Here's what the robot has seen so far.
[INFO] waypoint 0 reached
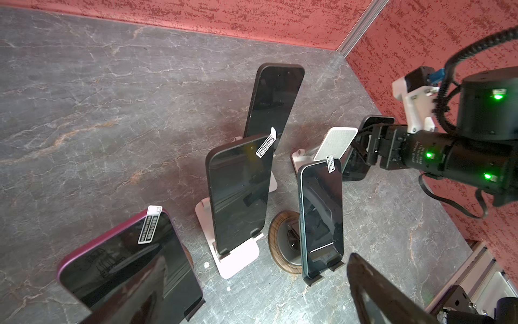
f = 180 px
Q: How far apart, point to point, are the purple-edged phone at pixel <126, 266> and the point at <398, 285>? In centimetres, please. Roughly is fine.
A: ~46 centimetres.
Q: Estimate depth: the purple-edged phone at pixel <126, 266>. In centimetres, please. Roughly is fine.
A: ~14 centimetres.
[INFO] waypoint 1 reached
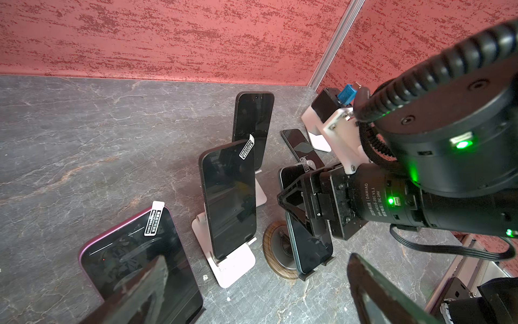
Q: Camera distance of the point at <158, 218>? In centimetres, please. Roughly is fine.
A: ~18 centimetres.
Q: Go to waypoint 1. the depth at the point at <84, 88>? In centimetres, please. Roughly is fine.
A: ~42 centimetres.
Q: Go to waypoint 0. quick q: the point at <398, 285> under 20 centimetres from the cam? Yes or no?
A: No.
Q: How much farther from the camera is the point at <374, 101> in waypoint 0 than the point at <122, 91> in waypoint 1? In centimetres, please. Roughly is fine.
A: 24 centimetres.
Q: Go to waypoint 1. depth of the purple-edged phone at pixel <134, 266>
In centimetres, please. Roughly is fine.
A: ~16 centimetres.
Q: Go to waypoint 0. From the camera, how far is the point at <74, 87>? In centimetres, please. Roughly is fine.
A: ~30 centimetres.
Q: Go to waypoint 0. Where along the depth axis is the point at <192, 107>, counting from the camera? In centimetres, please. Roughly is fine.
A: ~37 centimetres.
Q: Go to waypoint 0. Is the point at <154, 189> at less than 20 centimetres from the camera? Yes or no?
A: No.
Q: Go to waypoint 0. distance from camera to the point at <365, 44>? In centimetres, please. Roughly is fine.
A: ~68 centimetres.
